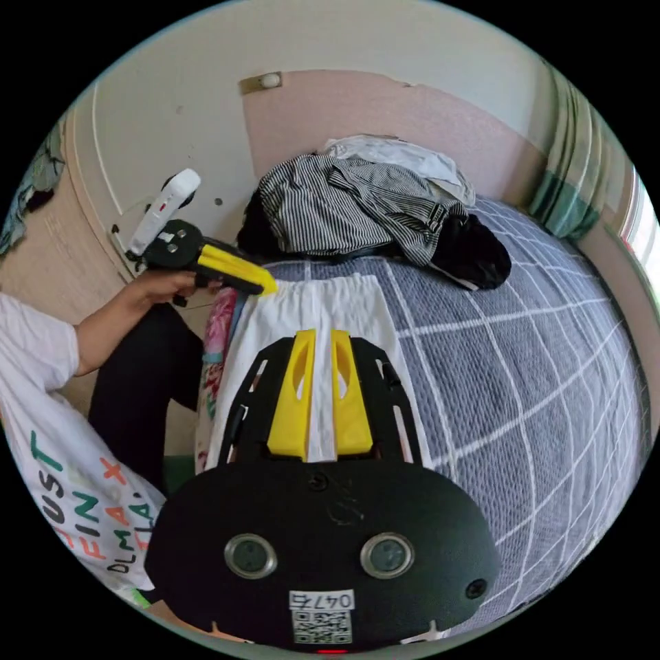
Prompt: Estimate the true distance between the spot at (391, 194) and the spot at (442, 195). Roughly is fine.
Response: ~35 cm.

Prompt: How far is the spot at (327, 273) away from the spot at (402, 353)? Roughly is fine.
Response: ~19 cm.

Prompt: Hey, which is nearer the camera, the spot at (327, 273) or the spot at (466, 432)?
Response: The spot at (466, 432).

